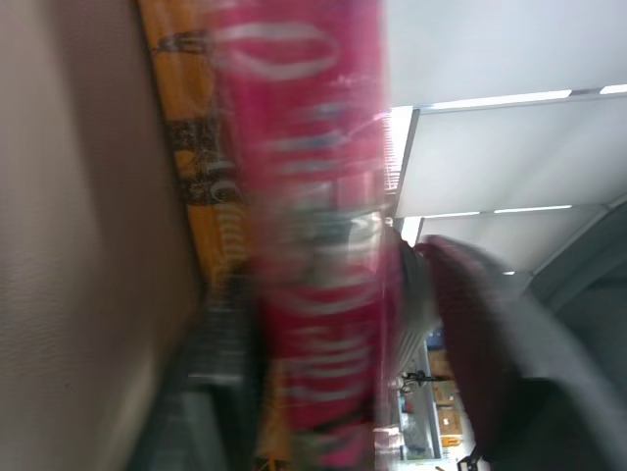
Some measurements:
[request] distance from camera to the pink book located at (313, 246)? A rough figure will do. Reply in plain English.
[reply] It's about 3 in away.
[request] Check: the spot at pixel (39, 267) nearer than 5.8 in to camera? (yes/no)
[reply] Yes
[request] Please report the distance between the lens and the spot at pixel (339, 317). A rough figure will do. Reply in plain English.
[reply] Close to 3 in.
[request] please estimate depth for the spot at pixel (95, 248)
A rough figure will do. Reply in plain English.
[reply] Estimated at 3 in.
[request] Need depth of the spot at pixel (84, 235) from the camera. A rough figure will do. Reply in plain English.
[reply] I'd say 3 in.
